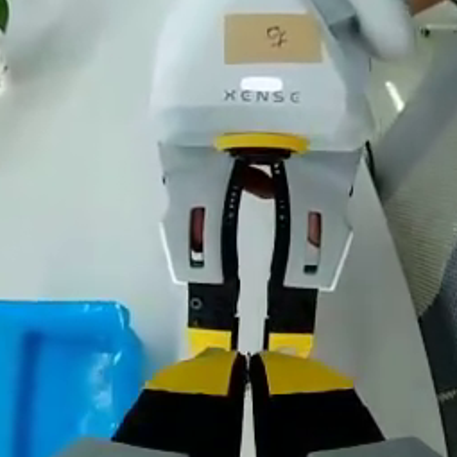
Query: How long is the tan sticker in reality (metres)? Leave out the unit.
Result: 0.025
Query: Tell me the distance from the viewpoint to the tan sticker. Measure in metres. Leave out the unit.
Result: 0.093
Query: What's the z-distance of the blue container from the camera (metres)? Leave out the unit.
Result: 0.240
